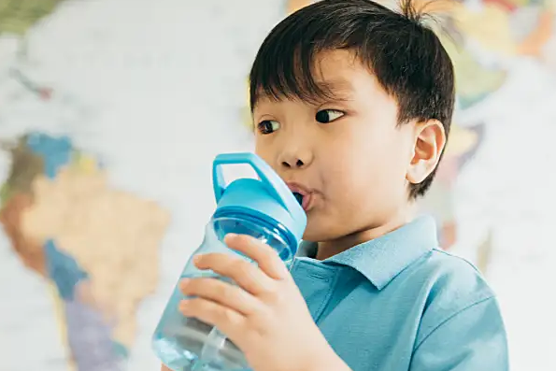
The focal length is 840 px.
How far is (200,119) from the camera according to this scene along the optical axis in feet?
5.66

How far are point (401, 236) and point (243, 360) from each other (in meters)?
0.20

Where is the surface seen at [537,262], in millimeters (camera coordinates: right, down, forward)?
(563, 166, 1792)

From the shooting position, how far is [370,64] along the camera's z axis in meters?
0.72

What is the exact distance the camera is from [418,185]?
2.76ft

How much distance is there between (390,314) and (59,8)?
1265mm

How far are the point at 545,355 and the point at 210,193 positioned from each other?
2.61ft

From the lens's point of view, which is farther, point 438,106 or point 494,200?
point 494,200

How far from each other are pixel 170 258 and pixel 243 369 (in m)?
1.15

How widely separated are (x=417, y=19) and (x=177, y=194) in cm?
97

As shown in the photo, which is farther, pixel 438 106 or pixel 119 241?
pixel 119 241

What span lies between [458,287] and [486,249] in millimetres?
1212

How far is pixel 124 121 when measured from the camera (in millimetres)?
1700

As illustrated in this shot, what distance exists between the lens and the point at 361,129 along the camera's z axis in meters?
0.69

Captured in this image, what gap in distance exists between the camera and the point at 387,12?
77cm

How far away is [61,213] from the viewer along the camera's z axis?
5.48ft

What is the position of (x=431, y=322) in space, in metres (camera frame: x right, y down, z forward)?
(0.11, 0.10, 0.59)

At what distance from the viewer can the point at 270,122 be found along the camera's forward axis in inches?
28.0

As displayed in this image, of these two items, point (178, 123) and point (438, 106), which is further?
point (178, 123)

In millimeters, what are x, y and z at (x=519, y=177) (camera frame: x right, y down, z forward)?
(526, -19, 1809)

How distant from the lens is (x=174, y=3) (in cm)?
174
